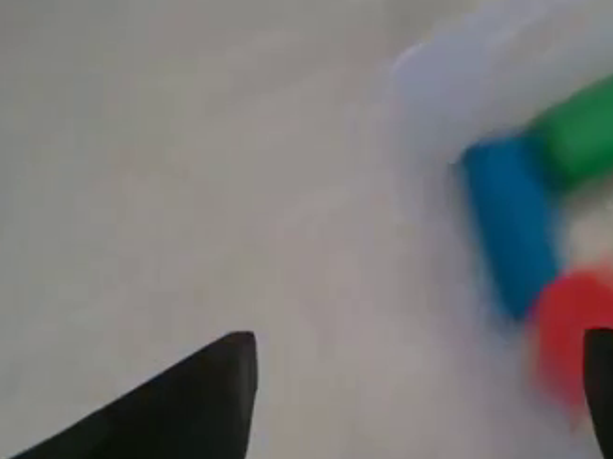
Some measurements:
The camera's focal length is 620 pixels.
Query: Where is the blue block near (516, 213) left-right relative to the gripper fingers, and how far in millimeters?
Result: right 42 millimetres
